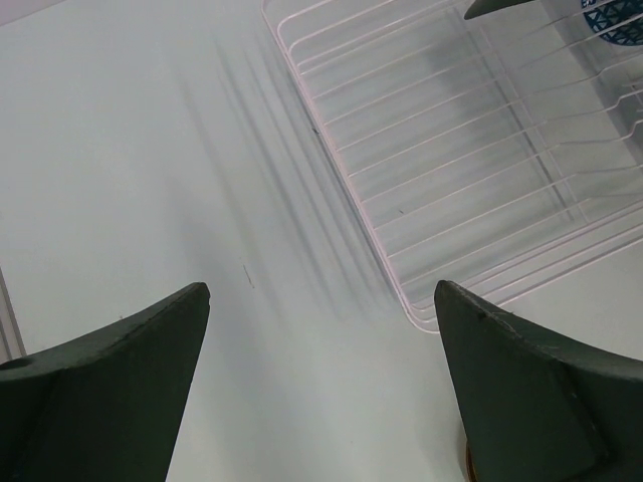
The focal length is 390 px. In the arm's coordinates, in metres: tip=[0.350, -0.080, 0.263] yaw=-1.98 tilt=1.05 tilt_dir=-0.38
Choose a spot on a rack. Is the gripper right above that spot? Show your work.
Rack: at (480, 138)
Going straight down, the gripper lands at: (336, 303)
Offset right in the image ≈ 0.154 m
Offset up in the image ≈ 0.173 m
Image right, in the arm's axes = (cos(yaw), sin(yaw)) = (cos(-1.98), sin(-1.98)) = (-0.398, -0.917)
Image up, in the arm's axes = (-sin(yaw), cos(yaw)) = (0.917, -0.398)
Move = offset right × image right + offset up × image up = 0.154 × (-0.398, -0.917) + 0.173 × (0.917, -0.398) = (0.097, -0.210) m
New position = tip + move = (0.350, -0.080) + (0.097, -0.210) = (0.447, -0.290) m
Distance to move = √(0.097² + (-0.210)²) = 0.231 m
Lined up (within 0.02 m)? 0.231 ≥ 0.02, so no
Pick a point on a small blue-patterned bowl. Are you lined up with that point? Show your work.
Small blue-patterned bowl: at (621, 37)
Going straight down, the gripper lands at: (336, 303)
Offset right in the image ≈ 0.284 m
Offset up in the image ≈ 0.256 m
Image right, in the arm's axes = (cos(yaw), sin(yaw)) = (cos(-1.98), sin(-1.98)) = (-0.398, -0.917)
Image up, in the arm's axes = (-sin(yaw), cos(yaw)) = (0.917, -0.398)
Move = offset right × image right + offset up × image up = 0.284 × (-0.398, -0.917) + 0.256 × (0.917, -0.398) = (0.122, -0.362) m
New position = tip + move = (0.350, -0.080) + (0.122, -0.362) = (0.472, -0.442) m
Distance to move = √(0.122² + (-0.362)²) = 0.382 m
Lined up (within 0.02 m)? 0.382 ≥ 0.02, so no
